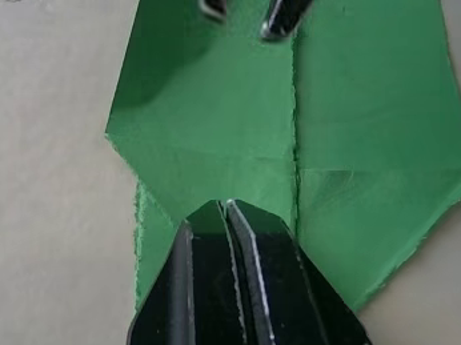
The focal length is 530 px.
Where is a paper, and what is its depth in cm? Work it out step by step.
Position in the image: (333, 127)
Opposite edges: (120, 81), (459, 99)
Span in the image = √((459 - 120)² + (99 - 81)²) = 339 px
True span ≈ 7.8 cm
Depth = focal length × true span / span in the image = 530 × 7.8 / 339 = 12.2 cm
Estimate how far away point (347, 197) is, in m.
0.108
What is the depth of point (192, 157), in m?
0.113
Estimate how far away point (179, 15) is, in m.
0.130
